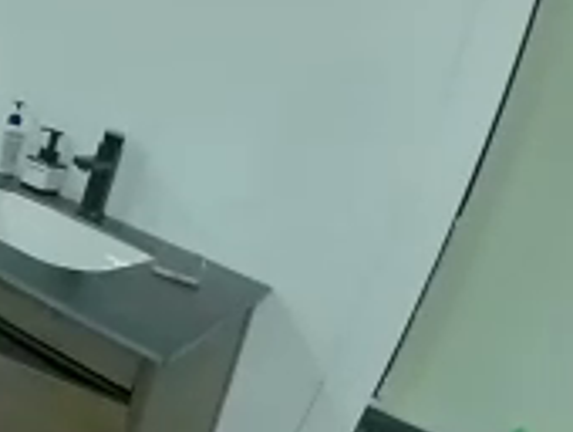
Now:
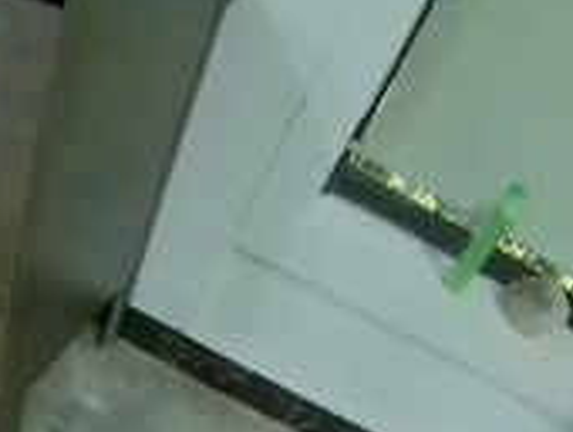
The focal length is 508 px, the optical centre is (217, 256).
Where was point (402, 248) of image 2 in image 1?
out of view
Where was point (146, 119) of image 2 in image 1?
[191, 423]
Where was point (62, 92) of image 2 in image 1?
out of view
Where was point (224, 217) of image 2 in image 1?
out of view
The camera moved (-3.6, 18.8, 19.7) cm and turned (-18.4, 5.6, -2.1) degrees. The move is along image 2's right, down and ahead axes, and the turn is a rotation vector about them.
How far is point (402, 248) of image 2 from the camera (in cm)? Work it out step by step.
Same point in image 1: out of view, so can't triangulate
Estimated depth ≈ 103.4 cm
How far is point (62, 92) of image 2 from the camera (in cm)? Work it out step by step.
Same point in image 1: out of view, so can't triangulate
Estimated depth ≈ 42.0 cm
